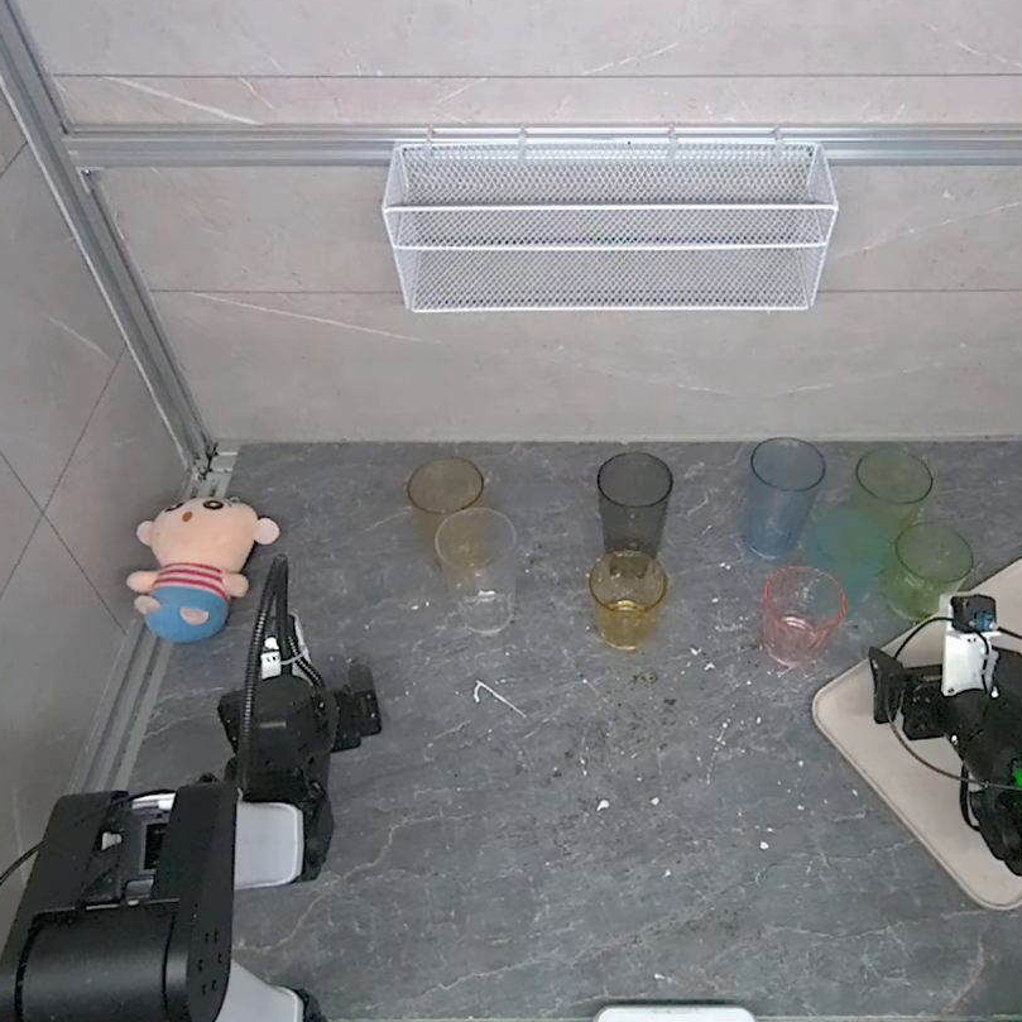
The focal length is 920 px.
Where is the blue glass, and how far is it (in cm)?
(786, 473), 102.3 cm
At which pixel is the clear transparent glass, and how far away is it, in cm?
(474, 545), 102.8 cm
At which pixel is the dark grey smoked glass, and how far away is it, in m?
(633, 488), 1.002 m
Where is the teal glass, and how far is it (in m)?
(852, 541), 1.048 m
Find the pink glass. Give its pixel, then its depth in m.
(800, 610), 1.061 m
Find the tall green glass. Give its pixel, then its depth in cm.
(898, 490), 100.3 cm
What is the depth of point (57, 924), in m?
0.46
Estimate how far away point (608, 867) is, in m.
0.88
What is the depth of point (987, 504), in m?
1.18
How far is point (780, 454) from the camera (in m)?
1.04
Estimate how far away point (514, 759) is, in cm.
94.8
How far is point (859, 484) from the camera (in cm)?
101.3
